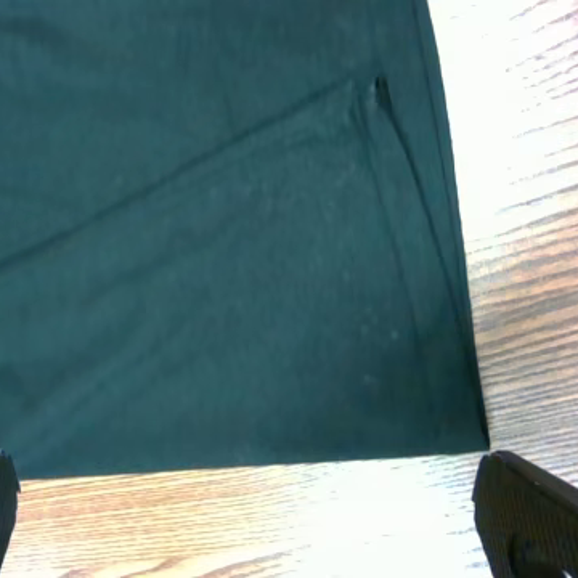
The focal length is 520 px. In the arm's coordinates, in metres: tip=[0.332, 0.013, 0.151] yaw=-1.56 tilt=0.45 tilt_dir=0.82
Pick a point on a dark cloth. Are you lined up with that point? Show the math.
Dark cloth: at (100, 240)
Going straight down, the gripper lands at: (360, 321)
Error right in the picture ≈ -0.145 m
Error up in the picture ≈ 0.037 m
Picture right, in the arm's axes = (cos(yaw), sin(yaw)) = (cos(-1.56), sin(-1.56)) = (0.011, -1.000)
Picture up, in the arm's axes = (-sin(yaw), cos(yaw)) = (1.000, 0.011)
Move = error right × picture right + error up × picture up = -0.145 × (0.011, -1.000) + 0.037 × (1.000, 0.011) = (0.035, 0.145) m
Target = tip + move = (0.332, 0.013) + (0.035, 0.145) = (0.367, 0.158) m
Length of the move = √(0.035² + 0.145²) = 0.149 m
Lined up (within 0.02 m)? 0.149 ≥ 0.02, so no
